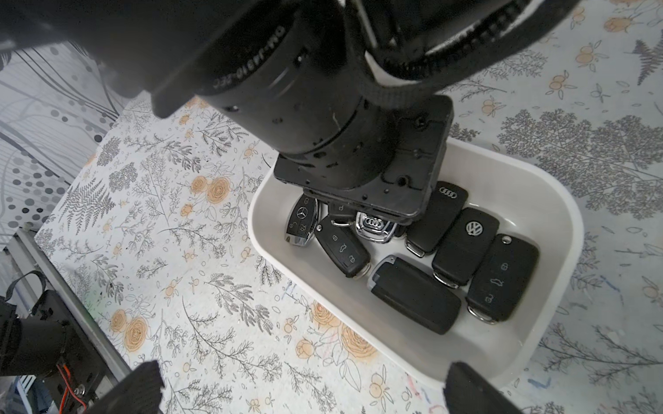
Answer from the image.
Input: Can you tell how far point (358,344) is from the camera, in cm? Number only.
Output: 27.8
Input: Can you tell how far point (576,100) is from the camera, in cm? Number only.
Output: 30.6
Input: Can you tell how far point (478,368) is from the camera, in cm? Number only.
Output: 23.1
